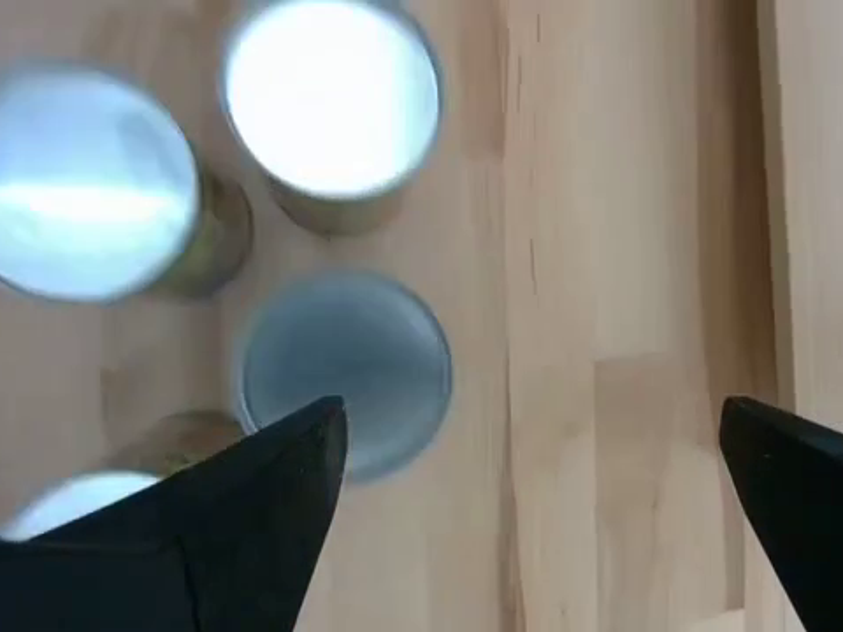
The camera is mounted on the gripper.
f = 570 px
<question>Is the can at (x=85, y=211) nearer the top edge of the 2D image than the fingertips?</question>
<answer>yes</answer>
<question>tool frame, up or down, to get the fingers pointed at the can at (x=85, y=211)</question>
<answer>up</answer>
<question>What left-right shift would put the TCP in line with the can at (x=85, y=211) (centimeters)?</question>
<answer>12.4 to the left</answer>
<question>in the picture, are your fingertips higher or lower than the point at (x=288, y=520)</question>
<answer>higher</answer>
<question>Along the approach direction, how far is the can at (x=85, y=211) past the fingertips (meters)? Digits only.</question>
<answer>0.063</answer>
